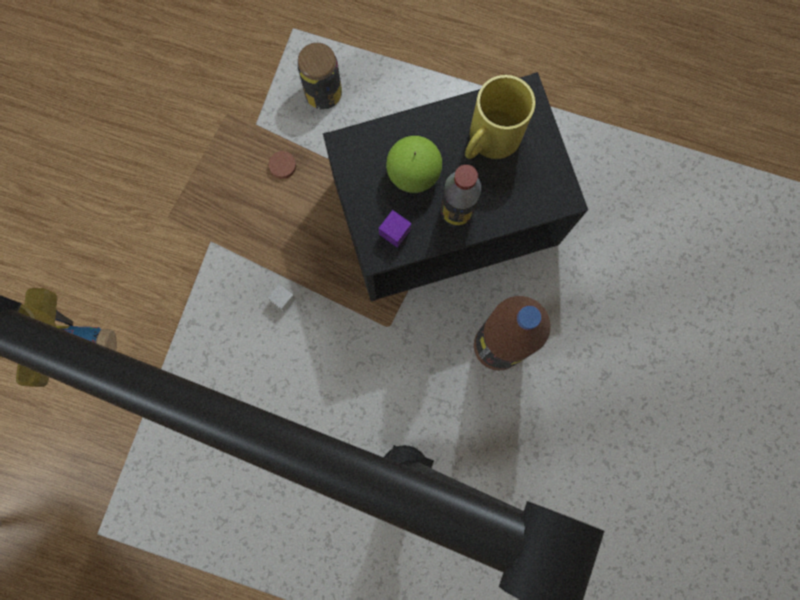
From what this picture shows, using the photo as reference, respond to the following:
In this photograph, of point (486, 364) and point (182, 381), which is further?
point (486, 364)

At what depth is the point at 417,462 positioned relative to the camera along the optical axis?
1.027 m

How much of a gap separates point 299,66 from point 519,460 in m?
0.767

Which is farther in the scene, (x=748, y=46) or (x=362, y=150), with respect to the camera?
(x=748, y=46)

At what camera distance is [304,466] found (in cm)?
63.0

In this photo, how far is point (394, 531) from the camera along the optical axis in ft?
4.085

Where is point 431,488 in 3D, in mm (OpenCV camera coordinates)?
(25, 152, 601)

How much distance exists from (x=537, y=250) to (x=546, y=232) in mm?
37

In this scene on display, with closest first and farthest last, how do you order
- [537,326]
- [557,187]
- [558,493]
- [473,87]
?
[537,326], [557,187], [558,493], [473,87]

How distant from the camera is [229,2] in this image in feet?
7.632

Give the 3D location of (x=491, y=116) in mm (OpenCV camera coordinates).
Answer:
(142, -284, 1152)

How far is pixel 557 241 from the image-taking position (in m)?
1.300

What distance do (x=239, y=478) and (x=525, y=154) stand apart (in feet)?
2.333

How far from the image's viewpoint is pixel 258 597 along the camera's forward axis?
200.2 cm

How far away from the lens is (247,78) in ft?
7.478

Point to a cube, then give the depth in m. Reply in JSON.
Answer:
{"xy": [281, 297], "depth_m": 1.285}

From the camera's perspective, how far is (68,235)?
2185mm

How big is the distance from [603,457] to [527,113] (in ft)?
1.947

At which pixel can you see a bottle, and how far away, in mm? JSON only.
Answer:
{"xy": [512, 333], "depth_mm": 1035}
